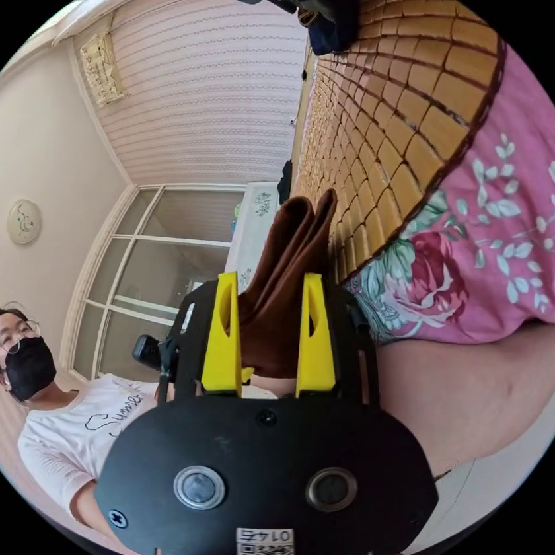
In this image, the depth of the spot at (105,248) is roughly 177 cm.
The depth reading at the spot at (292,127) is 147 cm.
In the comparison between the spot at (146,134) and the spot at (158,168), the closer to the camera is the spot at (146,134).
